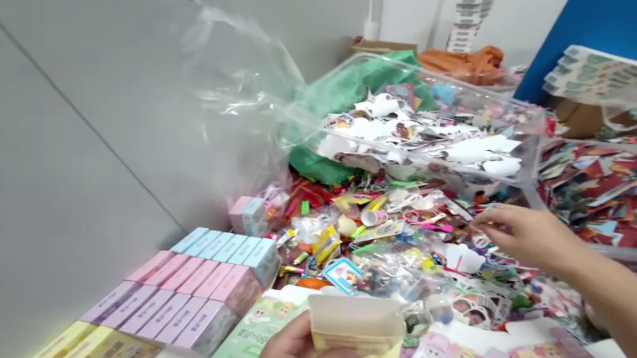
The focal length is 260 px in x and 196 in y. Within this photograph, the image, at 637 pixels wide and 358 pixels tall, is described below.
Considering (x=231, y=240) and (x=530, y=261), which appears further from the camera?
(x=231, y=240)

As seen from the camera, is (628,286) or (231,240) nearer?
(628,286)

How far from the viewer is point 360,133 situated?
22.93 inches

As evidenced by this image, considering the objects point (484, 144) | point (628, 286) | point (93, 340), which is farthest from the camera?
point (484, 144)

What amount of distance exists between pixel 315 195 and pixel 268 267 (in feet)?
0.91

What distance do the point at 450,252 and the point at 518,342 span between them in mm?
174

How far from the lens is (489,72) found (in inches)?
52.84

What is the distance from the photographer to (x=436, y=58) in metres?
1.54

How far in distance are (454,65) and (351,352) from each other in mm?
1711

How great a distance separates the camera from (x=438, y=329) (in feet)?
0.86

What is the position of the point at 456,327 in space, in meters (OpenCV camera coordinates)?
(0.170, 0.239, 0.266)

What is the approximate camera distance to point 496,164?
0.45m

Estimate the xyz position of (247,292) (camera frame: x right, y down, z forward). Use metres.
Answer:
(-0.100, 0.207, 0.338)

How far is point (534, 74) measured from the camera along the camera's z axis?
3.279 feet

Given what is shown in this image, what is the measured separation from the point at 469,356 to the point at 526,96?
1.21m

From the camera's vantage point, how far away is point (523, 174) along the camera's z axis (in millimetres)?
422

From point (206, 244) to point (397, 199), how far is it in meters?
0.34

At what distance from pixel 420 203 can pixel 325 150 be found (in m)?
0.26

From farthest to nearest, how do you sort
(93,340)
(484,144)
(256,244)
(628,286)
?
(484,144), (256,244), (93,340), (628,286)

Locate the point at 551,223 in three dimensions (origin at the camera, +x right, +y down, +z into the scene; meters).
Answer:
(0.231, 0.057, 0.235)

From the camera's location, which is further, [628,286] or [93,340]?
[93,340]

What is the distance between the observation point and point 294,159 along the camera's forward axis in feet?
2.31

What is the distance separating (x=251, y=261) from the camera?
0.35 m
